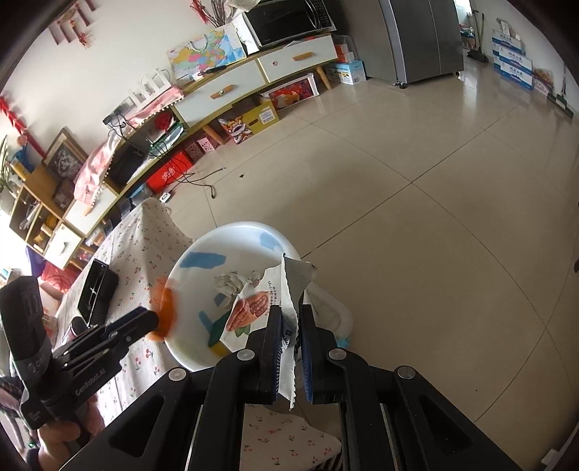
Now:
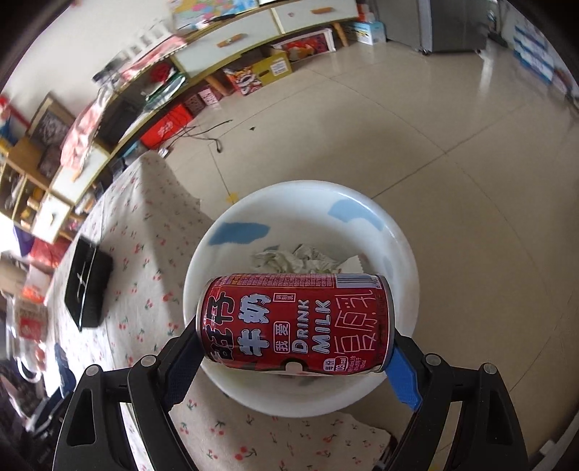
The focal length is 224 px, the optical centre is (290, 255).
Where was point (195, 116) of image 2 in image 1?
[195, 162]
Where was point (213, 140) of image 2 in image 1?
[209, 186]
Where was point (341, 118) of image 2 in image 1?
[317, 162]
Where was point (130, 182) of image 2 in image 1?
[134, 222]
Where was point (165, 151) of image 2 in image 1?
[167, 195]
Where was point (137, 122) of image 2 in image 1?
[143, 167]
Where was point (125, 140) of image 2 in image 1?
[132, 182]
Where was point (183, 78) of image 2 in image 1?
[182, 128]
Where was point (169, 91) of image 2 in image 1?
[170, 139]
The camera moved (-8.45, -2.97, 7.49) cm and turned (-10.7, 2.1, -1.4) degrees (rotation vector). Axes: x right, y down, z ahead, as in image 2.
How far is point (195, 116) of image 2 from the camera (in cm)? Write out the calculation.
In image 1: (195, 162)
Lens distortion: too large to triangulate
Depth by eye ≈ 92.0 cm
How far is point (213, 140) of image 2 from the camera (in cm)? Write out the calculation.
In image 1: (209, 186)
Lens distortion: too large to triangulate
Depth by eye ≈ 76.9 cm
